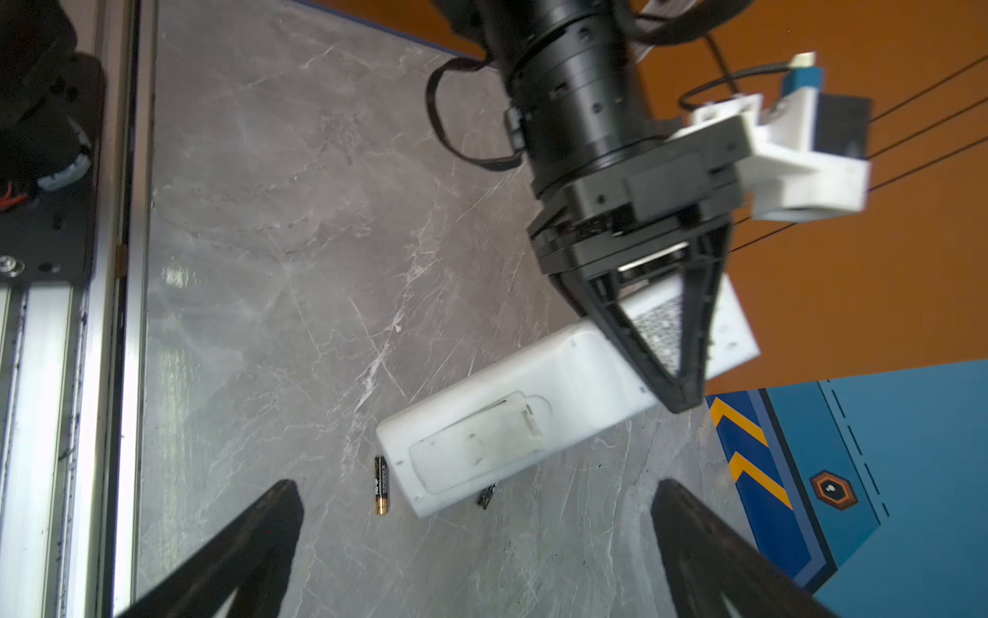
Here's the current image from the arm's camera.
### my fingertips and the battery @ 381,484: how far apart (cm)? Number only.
25

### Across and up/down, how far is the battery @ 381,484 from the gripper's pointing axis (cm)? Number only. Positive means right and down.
[-9, 19]

